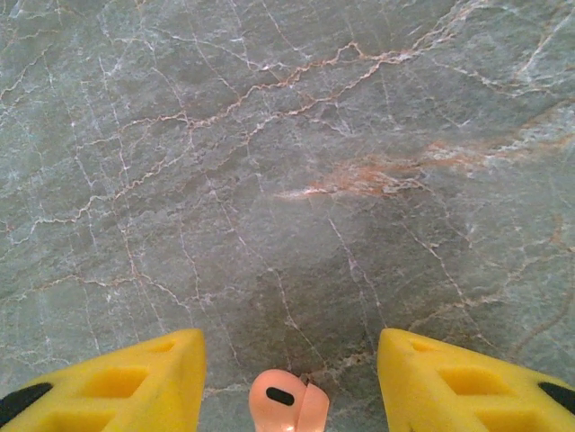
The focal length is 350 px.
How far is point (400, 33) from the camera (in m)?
0.092
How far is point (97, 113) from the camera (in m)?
0.121
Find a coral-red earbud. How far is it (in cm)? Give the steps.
Position in the image: (286, 402)
Opposite edges: (249, 400), (328, 400)
Span in pixels = 328 - 249 = 79 px
True span ≈ 2.2 cm
Distance = focal length · true span / span in pixels = 350 · 2.2 / 79 = 9.7 cm
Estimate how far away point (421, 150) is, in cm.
9.1
